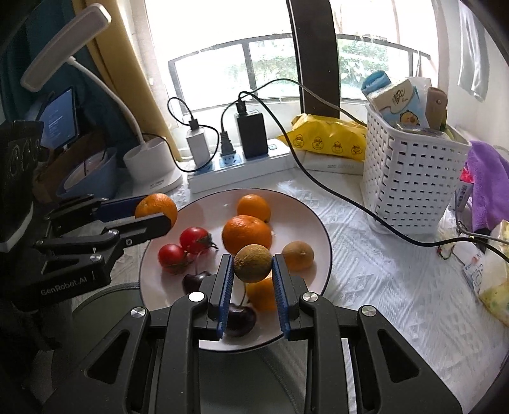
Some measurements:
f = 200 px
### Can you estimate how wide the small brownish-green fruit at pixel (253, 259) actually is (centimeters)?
Approximately 2.2 cm

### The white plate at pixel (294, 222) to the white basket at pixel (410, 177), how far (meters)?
Approximately 0.122 m

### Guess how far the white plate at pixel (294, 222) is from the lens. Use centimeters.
Approximately 19.4 cm

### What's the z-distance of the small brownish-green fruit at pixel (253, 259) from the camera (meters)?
Approximately 0.111 m

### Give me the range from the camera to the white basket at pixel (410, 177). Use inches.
Approximately 4.9 in

